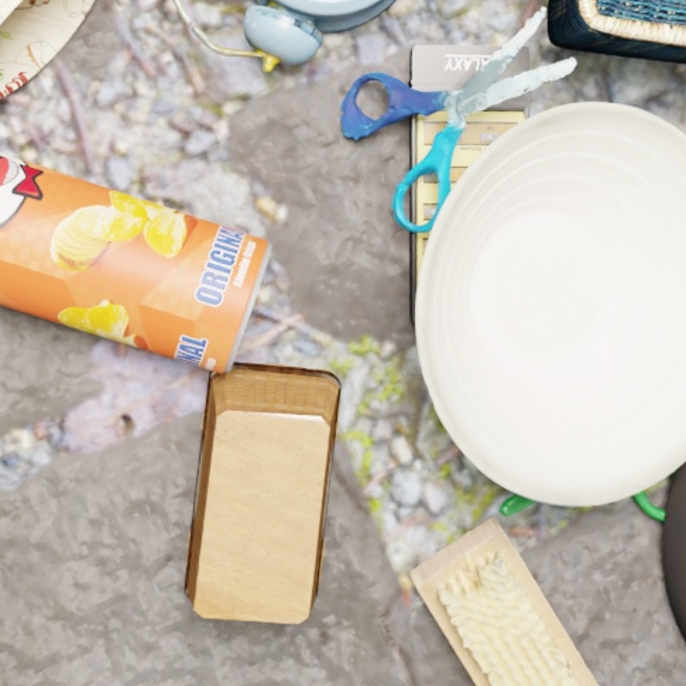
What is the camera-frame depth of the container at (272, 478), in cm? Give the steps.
Opposite edges: (275, 366), (247, 621)
Actual size across the line of sight ~ 11.5 cm
Apparent size = sqrt((275 - 247)**2 + (621 - 366)**2) = 257 px
Focal length ~ 1300 px
Distance from the camera = focal length * actual size / apparent size = 1300 * 11.5 / 257 = 58.2 cm
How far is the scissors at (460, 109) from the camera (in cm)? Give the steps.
Opposite edges: (342, 133), (545, 11)
Actual size across the line of sight ~ 10.5 cm
Apparent size = sqrt((545 - 342)**2 + (133 - 11)**2) = 237 px
Distance from the camera = focal length * actual size / apparent size = 1300 * 10.5 / 237 = 57.6 cm
